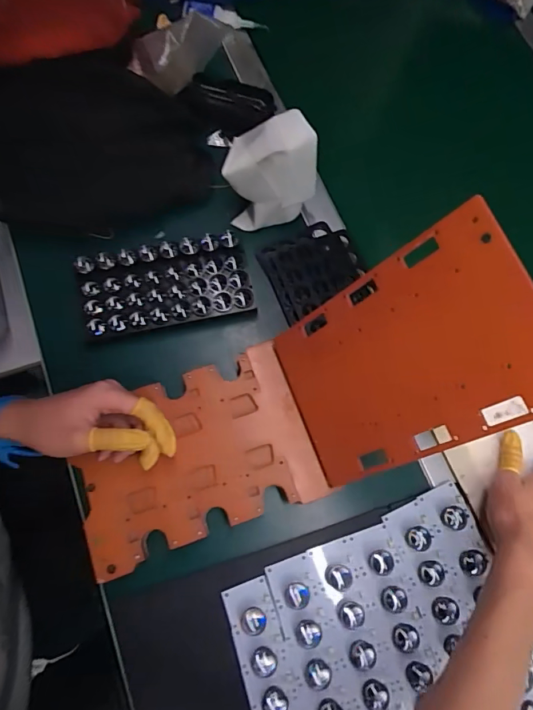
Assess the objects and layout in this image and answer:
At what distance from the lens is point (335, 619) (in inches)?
17.14

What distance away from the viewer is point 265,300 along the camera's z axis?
1.783ft

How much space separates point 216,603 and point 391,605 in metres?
0.168

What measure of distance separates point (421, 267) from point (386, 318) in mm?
51

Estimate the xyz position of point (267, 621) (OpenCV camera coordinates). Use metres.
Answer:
(0.001, 0.253, 0.430)

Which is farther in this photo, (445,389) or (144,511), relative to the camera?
(144,511)

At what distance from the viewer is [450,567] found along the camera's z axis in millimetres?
453

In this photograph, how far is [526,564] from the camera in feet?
1.269

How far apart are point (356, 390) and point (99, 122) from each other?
445 millimetres

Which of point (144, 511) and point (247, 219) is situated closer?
point (144, 511)

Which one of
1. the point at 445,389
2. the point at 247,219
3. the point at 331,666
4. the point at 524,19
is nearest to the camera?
the point at 445,389

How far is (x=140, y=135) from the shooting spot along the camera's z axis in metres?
0.549

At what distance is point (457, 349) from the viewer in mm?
349

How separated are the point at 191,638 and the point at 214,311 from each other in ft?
1.076

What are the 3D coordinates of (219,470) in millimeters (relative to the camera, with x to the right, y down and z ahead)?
(-46, 114, 447)

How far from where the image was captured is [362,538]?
461 millimetres

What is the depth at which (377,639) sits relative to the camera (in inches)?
16.92

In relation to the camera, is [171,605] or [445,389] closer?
[445,389]

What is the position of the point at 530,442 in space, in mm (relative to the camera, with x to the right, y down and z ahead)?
(292, 96, 502)

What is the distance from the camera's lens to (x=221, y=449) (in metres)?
0.456

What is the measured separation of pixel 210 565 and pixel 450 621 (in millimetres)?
237

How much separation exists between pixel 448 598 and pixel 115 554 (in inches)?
12.67

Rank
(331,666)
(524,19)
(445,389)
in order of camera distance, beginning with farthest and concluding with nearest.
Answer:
(524,19), (331,666), (445,389)
